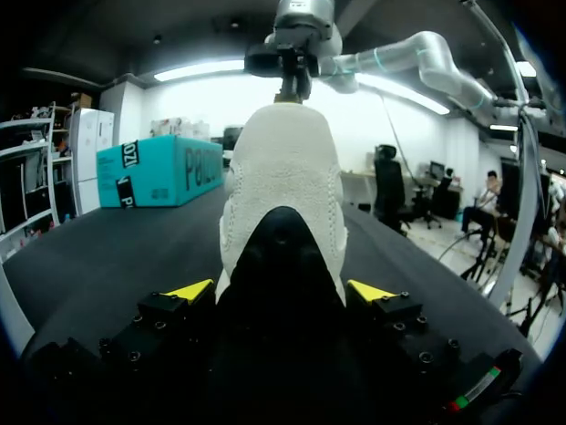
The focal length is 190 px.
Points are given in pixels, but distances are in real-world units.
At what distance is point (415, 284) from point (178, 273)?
21.7cm

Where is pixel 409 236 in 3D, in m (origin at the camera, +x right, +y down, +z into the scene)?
(1.740, 0.324, 2.221)

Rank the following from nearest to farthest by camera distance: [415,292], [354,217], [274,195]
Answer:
1. [274,195]
2. [415,292]
3. [354,217]

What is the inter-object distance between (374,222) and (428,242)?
2.520 metres

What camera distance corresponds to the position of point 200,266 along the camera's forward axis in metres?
0.164

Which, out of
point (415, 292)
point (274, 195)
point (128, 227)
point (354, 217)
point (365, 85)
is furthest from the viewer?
point (365, 85)

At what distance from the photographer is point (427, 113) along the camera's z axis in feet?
10.010

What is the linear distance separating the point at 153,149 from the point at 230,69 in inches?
128.70

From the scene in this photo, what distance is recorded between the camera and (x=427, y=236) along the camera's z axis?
7.287 ft

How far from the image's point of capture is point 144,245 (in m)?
0.191

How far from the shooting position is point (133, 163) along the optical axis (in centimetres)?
33.4

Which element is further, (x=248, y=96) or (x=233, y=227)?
(x=248, y=96)

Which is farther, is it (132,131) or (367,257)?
(132,131)

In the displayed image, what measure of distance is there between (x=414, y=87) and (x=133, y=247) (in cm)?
422.9

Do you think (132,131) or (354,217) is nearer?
(354,217)

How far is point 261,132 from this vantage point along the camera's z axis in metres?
0.084

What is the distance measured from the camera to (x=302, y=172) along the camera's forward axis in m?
0.083

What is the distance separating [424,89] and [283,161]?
4.335 meters

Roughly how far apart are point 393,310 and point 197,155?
526mm

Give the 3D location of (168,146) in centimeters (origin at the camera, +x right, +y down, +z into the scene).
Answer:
(-23.9, -13.9, 33.4)

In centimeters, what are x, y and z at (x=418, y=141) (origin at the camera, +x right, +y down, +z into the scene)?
(292.0, -153.1, 318.7)

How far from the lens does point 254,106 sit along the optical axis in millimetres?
2868

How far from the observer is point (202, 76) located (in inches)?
104.00
